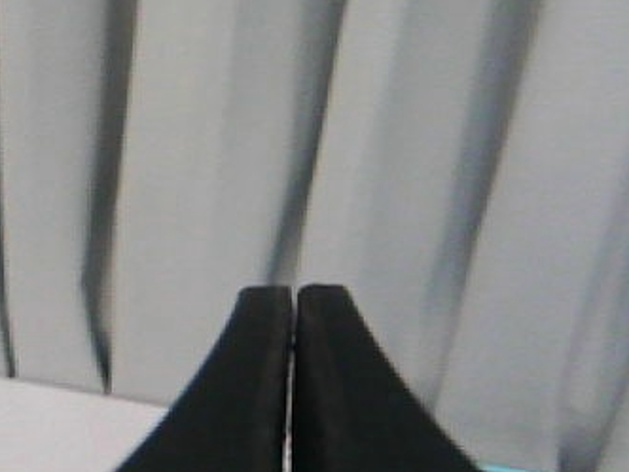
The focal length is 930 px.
the surface at (262, 55) distance from viewpoint - 56 cm
straight-line distance the surface at (275, 55) to the surface at (260, 67) - 1 cm
the surface at (262, 55)–the surface at (262, 196) distance - 10 cm
real distance the surface at (495, 230) to the surface at (80, 222) - 29 cm
